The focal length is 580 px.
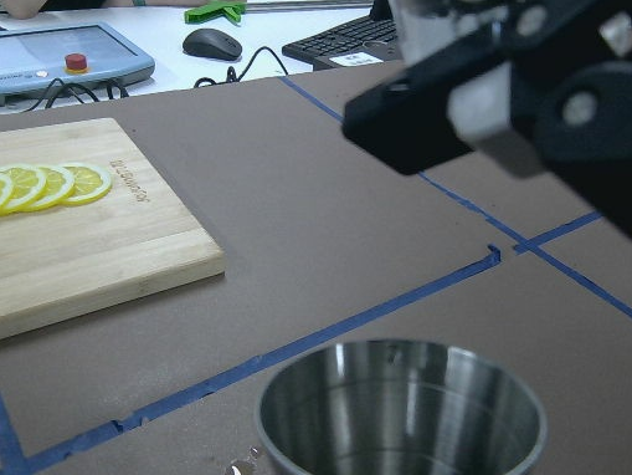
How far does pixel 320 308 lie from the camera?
1.283 ft

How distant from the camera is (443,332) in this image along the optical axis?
38.2 cm

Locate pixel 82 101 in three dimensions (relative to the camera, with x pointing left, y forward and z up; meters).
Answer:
(0.339, 0.860, 0.197)

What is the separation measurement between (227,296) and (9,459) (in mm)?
158

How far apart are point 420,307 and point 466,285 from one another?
4.8 centimetres

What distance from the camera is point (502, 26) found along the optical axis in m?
0.087

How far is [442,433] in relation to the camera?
0.133 meters

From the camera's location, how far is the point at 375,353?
134 mm

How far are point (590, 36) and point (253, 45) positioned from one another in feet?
3.701

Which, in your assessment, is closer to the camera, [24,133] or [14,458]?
[14,458]

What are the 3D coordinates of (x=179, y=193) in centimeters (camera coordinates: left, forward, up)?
(11.5, 49.3, 3.7)

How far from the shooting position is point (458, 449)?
0.131m

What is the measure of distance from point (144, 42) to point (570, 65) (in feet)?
3.664

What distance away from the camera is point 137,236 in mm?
407

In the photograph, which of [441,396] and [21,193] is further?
[21,193]

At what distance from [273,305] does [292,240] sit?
0.078 m

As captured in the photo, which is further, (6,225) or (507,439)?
(6,225)

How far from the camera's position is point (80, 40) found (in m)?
0.974

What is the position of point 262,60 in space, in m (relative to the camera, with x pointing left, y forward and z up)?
(0.097, 1.076, 0.324)

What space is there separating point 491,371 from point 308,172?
0.433 m

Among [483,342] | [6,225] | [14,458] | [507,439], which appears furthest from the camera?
[6,225]

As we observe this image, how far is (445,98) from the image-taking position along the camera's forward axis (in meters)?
0.099

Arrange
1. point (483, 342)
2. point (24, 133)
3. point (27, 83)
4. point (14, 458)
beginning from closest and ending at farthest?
1. point (14, 458)
2. point (483, 342)
3. point (24, 133)
4. point (27, 83)
